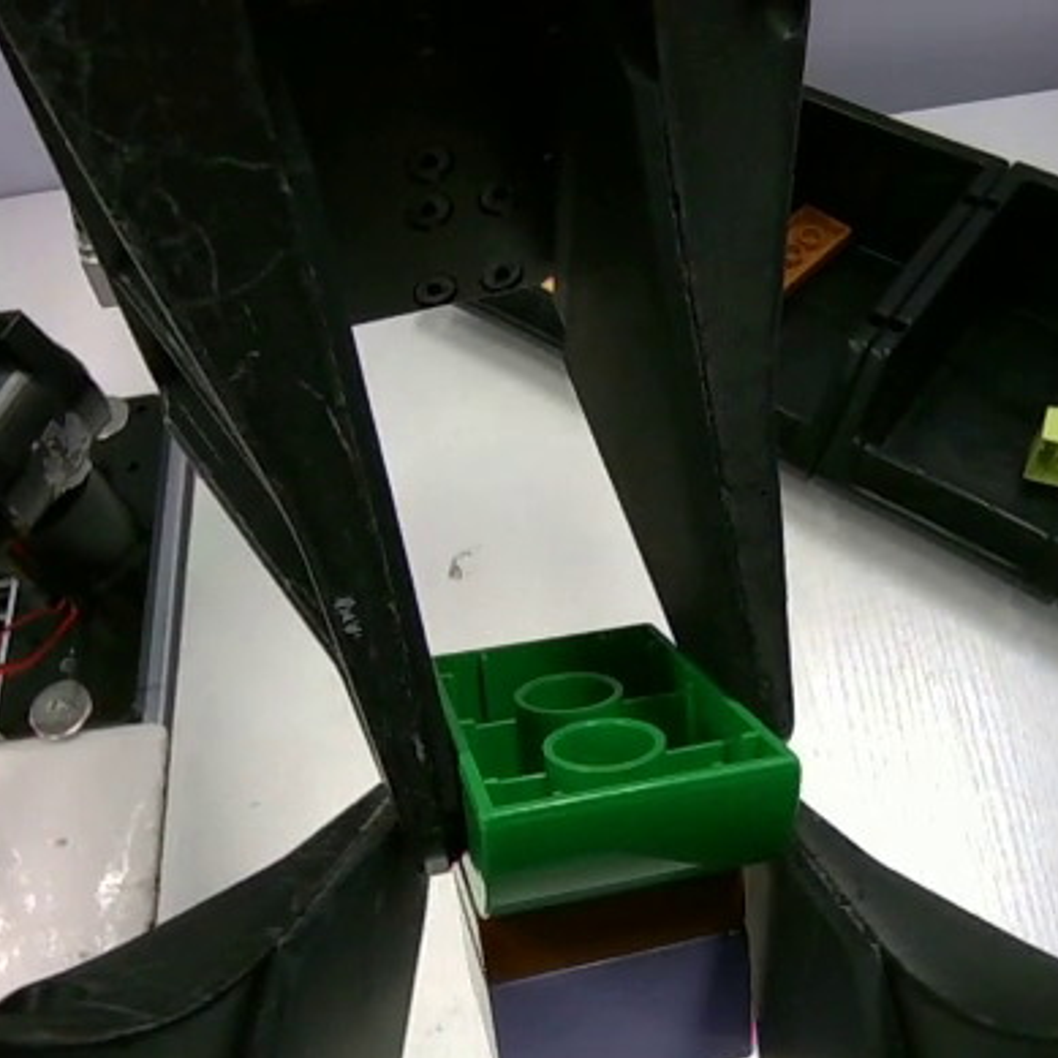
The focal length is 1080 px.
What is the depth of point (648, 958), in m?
0.12
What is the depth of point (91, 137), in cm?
8.5
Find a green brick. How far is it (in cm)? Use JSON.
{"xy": [616, 776], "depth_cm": 10.3}
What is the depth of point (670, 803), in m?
0.10
